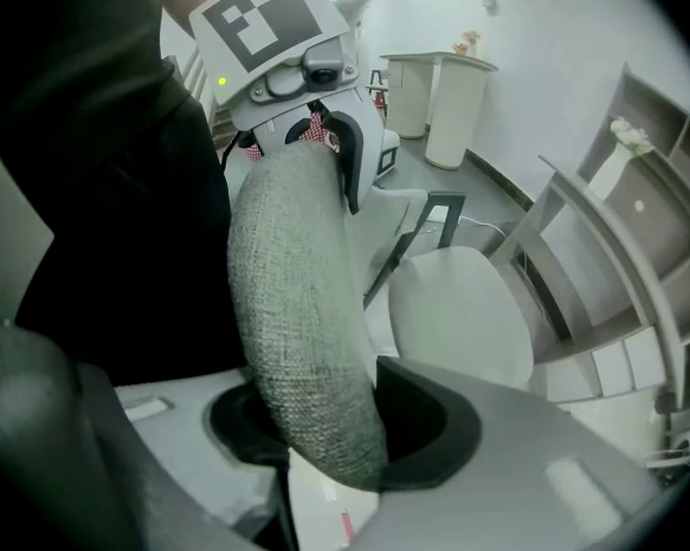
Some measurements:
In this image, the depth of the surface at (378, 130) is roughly 13 centimetres.
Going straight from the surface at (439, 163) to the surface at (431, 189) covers 38 centimetres.
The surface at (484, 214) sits 87 centimetres from the camera.
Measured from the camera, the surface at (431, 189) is 99 centimetres away.
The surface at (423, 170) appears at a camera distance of 112 centimetres.
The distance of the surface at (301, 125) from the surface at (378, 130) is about 7 centimetres.
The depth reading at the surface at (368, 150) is 14 centimetres.
